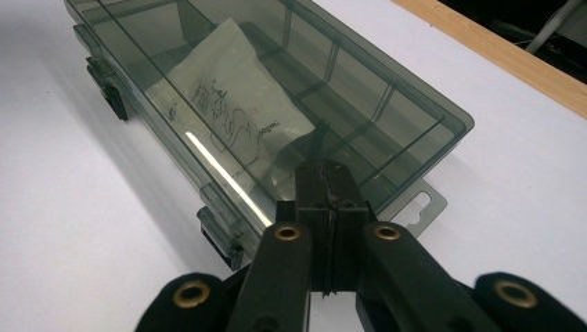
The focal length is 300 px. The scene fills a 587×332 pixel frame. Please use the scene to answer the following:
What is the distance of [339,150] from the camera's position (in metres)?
0.195

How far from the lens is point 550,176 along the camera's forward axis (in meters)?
0.209

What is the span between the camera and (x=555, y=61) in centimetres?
148.9

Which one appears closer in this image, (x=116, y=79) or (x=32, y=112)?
(x=116, y=79)

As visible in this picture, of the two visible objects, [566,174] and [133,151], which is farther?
[566,174]

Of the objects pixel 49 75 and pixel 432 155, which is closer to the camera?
pixel 432 155

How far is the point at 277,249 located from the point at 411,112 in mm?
148

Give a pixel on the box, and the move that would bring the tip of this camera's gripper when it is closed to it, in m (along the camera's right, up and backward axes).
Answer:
(277, 104), offset (-0.016, 0.037, -0.035)

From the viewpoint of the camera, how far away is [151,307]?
53mm

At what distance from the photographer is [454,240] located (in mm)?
172

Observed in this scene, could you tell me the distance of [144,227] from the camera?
153mm

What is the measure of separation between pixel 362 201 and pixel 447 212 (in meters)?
0.126

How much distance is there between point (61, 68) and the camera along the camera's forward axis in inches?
8.08

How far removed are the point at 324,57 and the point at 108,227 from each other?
17.2cm

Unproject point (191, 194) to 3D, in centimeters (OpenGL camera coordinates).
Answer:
(-5.6, -1.6, -16.7)

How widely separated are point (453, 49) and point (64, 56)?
321 mm

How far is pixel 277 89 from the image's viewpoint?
0.504 ft

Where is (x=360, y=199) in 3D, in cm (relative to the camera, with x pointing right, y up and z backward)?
(1.9, -0.9, -8.2)
